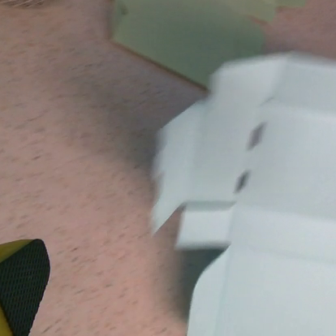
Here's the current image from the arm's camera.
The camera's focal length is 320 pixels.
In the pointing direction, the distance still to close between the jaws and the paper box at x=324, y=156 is 140 mm.
